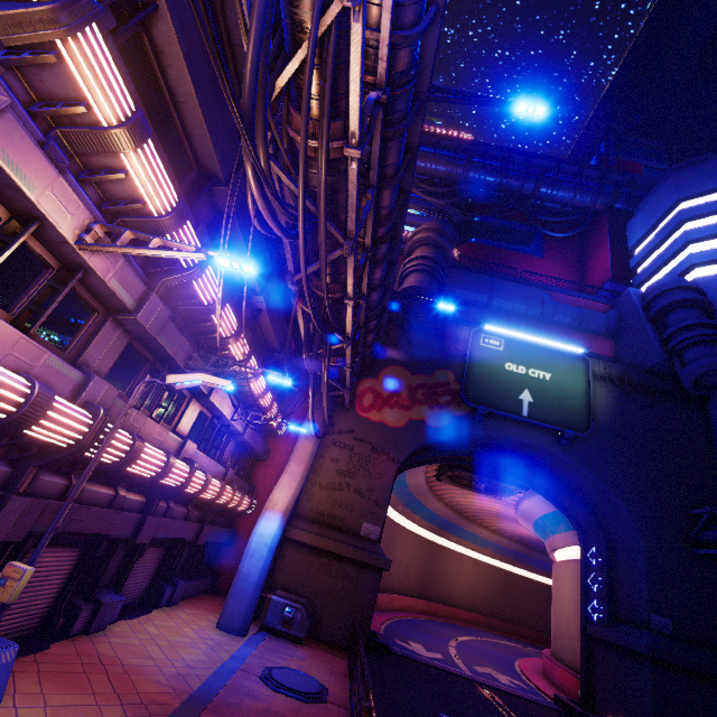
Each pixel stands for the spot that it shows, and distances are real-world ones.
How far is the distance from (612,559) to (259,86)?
26.8 metres

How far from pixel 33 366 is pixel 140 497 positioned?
6.35 metres

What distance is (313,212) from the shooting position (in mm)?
8734

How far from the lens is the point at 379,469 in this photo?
19.8 metres

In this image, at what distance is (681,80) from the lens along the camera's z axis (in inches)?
1946

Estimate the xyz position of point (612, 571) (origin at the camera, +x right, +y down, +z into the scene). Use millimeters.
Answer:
(14256, 11990, 20141)

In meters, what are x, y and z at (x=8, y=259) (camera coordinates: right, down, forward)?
(-5.93, -1.68, 6.07)

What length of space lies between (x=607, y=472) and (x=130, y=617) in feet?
76.1

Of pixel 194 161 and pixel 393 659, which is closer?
pixel 194 161

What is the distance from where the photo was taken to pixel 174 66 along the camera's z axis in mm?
7812

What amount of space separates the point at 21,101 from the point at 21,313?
3321 millimetres

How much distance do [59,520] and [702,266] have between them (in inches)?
1504

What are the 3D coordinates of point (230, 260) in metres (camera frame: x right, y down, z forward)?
(-2.25, -1.72, 6.29)

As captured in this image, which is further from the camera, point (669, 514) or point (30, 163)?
point (669, 514)

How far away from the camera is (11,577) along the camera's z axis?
5773mm

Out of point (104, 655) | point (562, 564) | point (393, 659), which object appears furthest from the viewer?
point (562, 564)

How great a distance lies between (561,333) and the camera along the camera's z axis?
88.5 ft

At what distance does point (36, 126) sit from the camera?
18.5 feet

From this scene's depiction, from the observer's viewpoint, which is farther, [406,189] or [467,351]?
[467,351]

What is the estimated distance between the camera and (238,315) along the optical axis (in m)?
13.3

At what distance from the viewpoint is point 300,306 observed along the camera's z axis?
12.9 m

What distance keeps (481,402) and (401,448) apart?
5.49 m

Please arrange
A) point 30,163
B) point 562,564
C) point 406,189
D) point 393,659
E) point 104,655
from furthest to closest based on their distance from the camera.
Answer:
point 562,564
point 393,659
point 406,189
point 104,655
point 30,163
